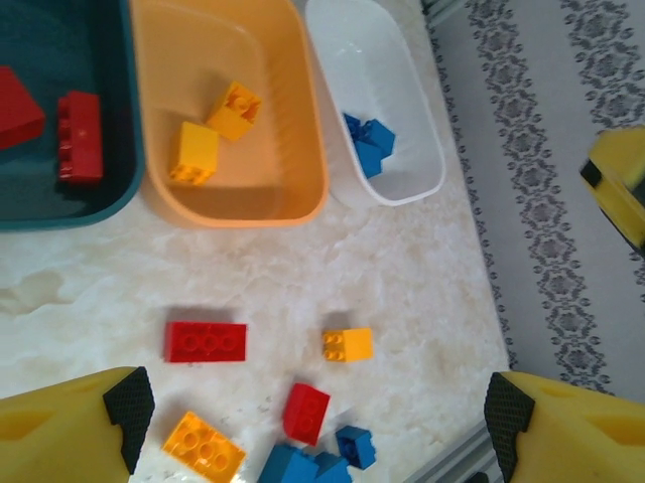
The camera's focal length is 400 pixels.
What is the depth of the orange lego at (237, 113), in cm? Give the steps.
Real size: about 3.6 cm
Opposite edges: (218, 101), (253, 124)
Size in pixels = sqrt((253 - 218)^2 + (124 - 101)^2) = 42 px
Distance from the camera = focal length * real size / size in pixels = 400 * 3.6 / 42 = 34.3 cm
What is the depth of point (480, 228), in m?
0.721
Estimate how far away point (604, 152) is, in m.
0.211
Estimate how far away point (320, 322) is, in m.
0.417
